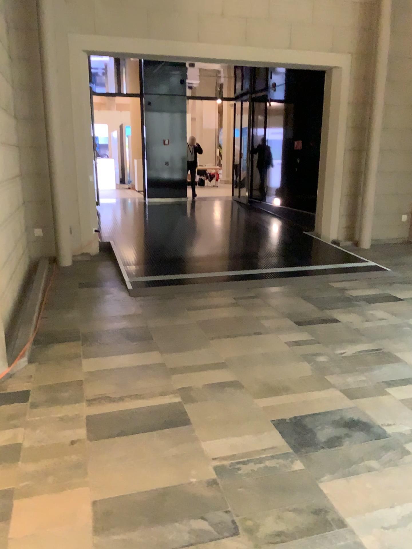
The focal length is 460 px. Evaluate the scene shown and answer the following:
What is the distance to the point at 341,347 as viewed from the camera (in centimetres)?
374

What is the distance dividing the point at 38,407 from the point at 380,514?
201cm

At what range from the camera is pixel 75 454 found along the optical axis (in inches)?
94.3

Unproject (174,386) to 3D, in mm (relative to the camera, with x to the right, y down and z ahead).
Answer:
(-226, 775, 3125)

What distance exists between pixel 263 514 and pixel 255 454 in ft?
1.36

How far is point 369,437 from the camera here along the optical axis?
2531 millimetres

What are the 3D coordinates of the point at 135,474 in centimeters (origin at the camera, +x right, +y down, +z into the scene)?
(-35, 99, 225)

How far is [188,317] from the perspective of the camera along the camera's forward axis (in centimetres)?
444

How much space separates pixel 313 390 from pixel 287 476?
90cm

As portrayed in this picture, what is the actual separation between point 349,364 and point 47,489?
226cm

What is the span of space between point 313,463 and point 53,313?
296cm

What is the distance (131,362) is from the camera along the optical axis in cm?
347

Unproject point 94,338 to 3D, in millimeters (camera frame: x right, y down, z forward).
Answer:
(-956, 561, 3881)

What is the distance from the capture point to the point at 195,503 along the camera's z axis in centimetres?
205

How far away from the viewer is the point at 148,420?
2715 millimetres

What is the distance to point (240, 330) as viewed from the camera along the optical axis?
13.5 ft

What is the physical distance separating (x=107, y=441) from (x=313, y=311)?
2718 millimetres

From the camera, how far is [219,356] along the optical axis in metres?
3.59
